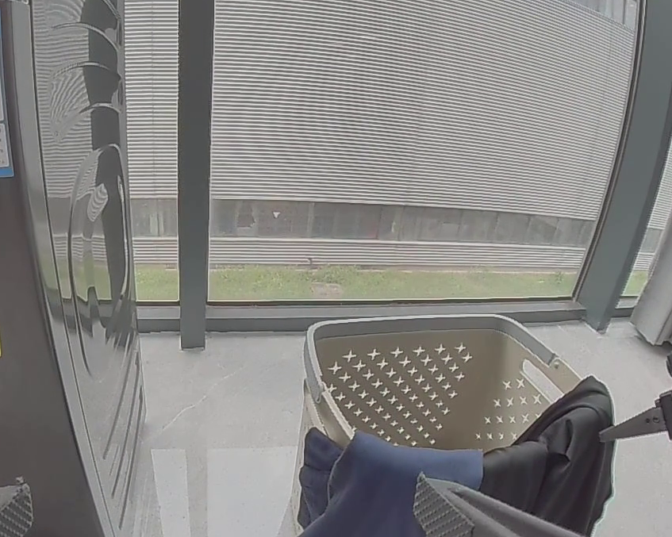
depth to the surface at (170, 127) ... 898 millimetres.
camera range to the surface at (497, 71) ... 1137 millimetres.
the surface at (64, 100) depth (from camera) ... 276 millimetres.
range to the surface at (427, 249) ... 1332 millimetres.
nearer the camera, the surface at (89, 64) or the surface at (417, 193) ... The surface at (89, 64).
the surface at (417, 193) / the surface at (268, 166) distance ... 449 millimetres.
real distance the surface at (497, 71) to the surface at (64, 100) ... 1182 millimetres.
